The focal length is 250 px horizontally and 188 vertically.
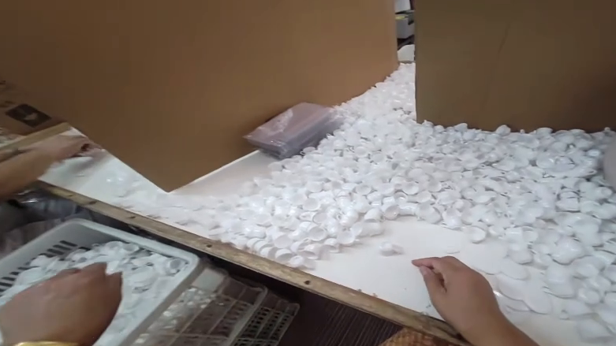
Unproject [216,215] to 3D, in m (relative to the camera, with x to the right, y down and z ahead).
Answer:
(-0.169, 0.110, 0.532)

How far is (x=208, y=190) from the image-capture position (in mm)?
601

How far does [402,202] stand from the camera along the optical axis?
0.416 m

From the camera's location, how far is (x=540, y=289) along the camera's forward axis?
0.246 metres

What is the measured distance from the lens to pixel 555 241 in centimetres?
27.8

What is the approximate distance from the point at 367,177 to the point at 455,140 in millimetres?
247

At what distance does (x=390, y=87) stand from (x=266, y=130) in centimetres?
51.6

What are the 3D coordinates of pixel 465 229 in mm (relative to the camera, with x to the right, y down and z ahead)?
(251, 120, 345)

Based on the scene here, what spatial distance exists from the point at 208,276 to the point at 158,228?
0.171 metres

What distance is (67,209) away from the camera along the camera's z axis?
97.8cm

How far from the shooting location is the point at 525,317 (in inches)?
9.14

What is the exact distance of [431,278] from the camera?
0.883 feet

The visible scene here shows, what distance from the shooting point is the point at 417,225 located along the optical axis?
38.6 cm

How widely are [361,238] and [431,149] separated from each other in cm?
27.2

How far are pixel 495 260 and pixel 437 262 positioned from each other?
0.115 metres

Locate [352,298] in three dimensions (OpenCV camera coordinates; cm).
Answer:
(5.6, 21.4, 30.0)

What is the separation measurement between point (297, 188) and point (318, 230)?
5.67 inches

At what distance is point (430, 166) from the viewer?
1.484 ft
